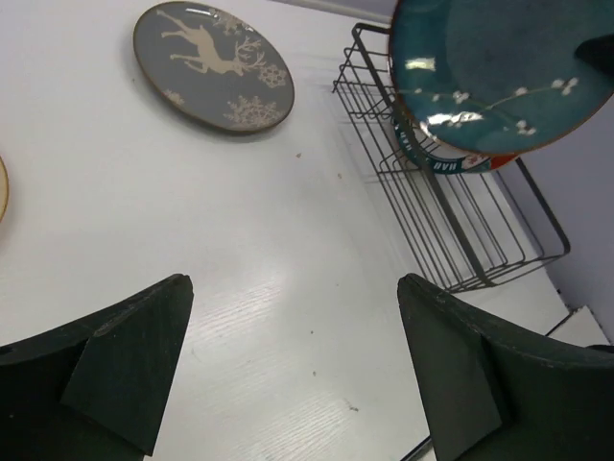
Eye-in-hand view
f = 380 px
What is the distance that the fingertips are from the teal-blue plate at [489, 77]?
33.0 cm
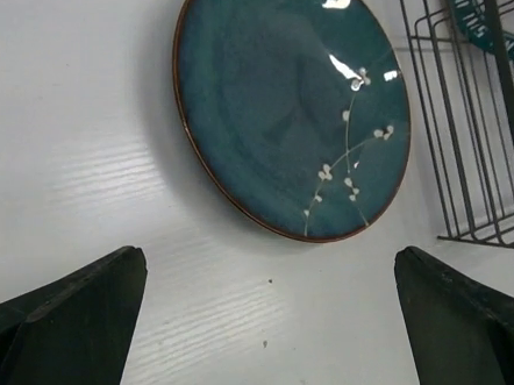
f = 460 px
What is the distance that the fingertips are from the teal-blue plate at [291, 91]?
21.9 cm
